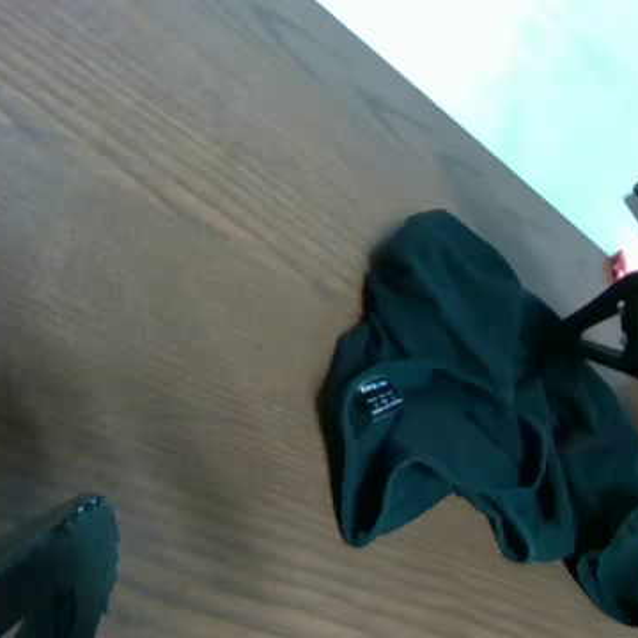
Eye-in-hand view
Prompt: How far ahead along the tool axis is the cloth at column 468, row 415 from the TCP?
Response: Approximately 0.216 metres.

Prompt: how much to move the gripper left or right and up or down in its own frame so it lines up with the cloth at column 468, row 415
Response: Go 0.054 metres right and 0.132 metres down.

